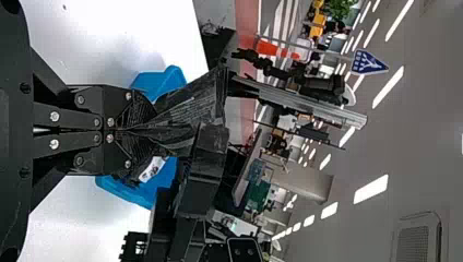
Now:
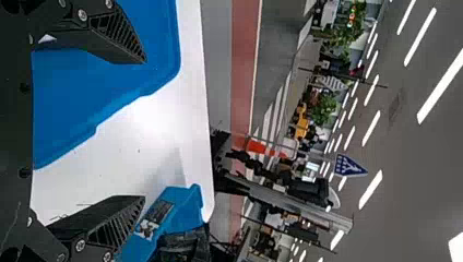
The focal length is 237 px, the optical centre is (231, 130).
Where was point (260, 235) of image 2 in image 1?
[273, 137]
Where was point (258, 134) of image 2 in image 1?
[268, 33]
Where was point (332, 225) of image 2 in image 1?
[345, 122]
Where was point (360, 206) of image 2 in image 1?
[374, 106]
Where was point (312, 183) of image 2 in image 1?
[327, 80]
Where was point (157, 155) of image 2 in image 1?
[108, 22]
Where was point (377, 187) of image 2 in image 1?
[395, 85]
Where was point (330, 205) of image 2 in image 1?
[344, 103]
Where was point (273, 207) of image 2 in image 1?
[284, 109]
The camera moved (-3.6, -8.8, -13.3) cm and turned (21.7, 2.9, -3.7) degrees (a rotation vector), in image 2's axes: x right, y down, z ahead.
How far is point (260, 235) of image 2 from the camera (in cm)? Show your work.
Match in image 1: (273, 137)
Lens distortion: small
With the camera's turn undone = (273, 137) rotated by (-21.7, -2.9, 3.7) degrees = (260, 235)
Shift in x = 260 − 260 = 0 px, too small to triangulate
Estimated depth ≈ 836.2 cm
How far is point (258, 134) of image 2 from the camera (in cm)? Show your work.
Match in image 1: (268, 33)
Lens distortion: small
With the camera's turn undone = (268, 33) rotated by (-21.7, -2.9, 3.7) degrees = (256, 130)
Shift in y = 130 − 134 = -4 px, too small to triangulate
Estimated depth ≈ 503.9 cm
